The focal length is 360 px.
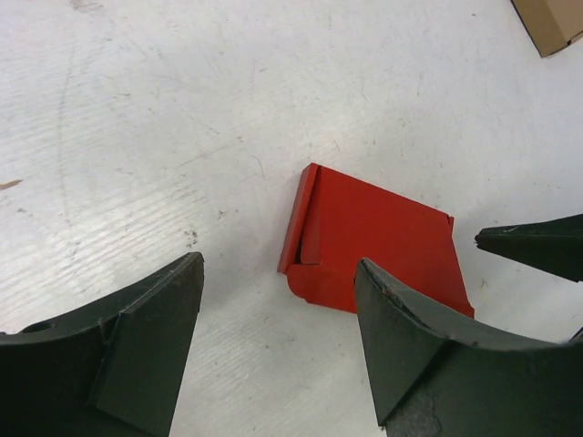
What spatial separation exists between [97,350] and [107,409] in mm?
14

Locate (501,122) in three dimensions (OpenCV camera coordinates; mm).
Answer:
(213, -101, 357)

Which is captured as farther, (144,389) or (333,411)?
(333,411)

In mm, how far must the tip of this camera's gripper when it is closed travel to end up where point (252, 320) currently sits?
117

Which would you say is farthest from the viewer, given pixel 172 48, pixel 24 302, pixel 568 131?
pixel 568 131

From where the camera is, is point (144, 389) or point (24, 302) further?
point (24, 302)

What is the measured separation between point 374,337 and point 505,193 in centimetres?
30.6

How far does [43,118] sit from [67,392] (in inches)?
8.59

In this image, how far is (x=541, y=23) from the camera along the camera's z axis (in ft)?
1.221

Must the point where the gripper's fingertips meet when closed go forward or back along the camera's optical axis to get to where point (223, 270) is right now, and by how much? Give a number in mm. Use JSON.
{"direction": "forward", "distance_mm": 100}

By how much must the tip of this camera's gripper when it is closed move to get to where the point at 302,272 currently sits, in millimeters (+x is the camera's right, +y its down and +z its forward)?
(13, 14, 76)

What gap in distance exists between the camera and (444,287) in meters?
0.248

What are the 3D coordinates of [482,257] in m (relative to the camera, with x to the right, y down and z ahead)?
(0.179, 0.032, 0.330)

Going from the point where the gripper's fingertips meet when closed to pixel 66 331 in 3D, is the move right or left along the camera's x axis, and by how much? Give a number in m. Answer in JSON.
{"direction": "left", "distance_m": 0.039}

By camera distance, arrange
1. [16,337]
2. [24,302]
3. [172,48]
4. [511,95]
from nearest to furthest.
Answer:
1. [16,337]
2. [24,302]
3. [172,48]
4. [511,95]

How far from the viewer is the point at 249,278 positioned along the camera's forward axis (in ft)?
0.835

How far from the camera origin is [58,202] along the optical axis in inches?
8.63

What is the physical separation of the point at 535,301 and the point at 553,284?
3.2 cm

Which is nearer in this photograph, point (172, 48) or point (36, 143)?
point (36, 143)

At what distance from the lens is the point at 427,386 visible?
7.0 cm

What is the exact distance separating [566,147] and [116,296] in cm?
46.5

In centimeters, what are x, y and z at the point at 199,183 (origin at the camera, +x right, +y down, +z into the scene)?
(-6.2, -2.7, 25.0)

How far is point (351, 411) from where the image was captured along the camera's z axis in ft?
0.889

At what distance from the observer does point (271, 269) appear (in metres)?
0.261

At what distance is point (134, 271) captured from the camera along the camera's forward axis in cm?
23.0

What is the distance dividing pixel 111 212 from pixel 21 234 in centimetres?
5.1

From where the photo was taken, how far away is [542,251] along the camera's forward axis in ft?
0.654
